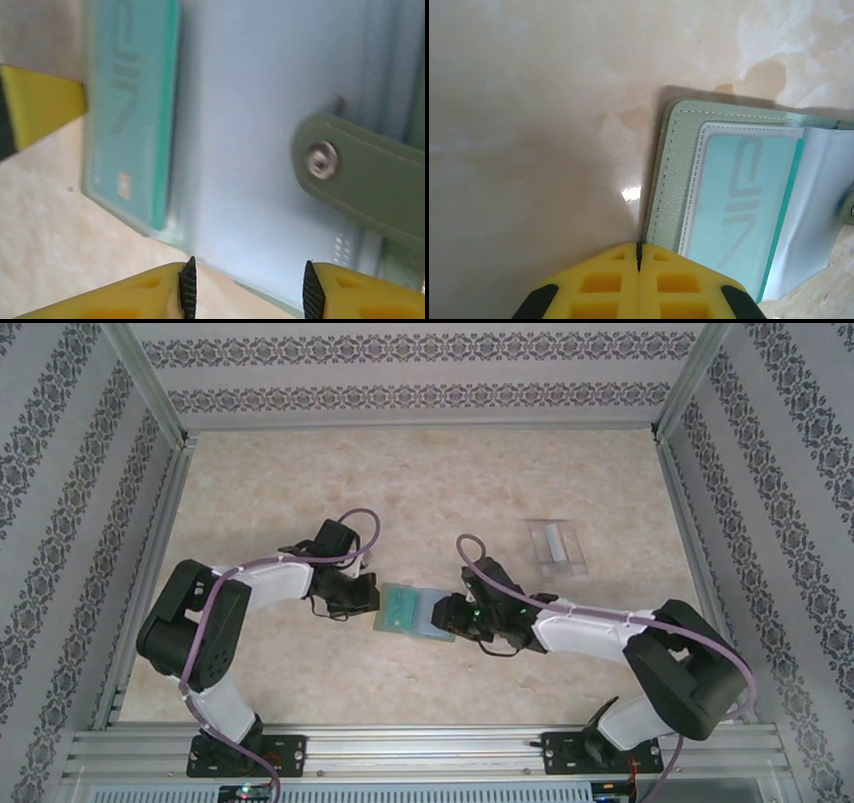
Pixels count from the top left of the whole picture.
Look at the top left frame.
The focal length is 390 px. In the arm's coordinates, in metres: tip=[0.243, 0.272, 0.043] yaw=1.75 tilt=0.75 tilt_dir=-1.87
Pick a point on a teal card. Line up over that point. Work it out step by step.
Teal card: at (133, 101)
Going straight down, the gripper lands at: (302, 248)
Gap right in the image: about -0.073 m
Gap up in the image: about 0.041 m
Image right, in the arm's axes = (cos(yaw), sin(yaw)) = (cos(1.75), sin(1.75)) = (-0.178, 0.984)
Image up, in the arm's axes = (-sin(yaw), cos(yaw)) = (-0.984, -0.178)
Move = gap right * image right + gap up * image up = -0.073 * (-0.178, 0.984) + 0.041 * (-0.984, -0.178) = (-0.027, -0.079) m
Goal = tip + move = (0.243, 0.272) + (-0.027, -0.079) = (0.216, 0.193) m
Distance to move = sqrt((-0.027)^2 + (-0.079)^2) = 0.083 m
Lined up already (within 0.02 m)? 0.083 >= 0.02, so no
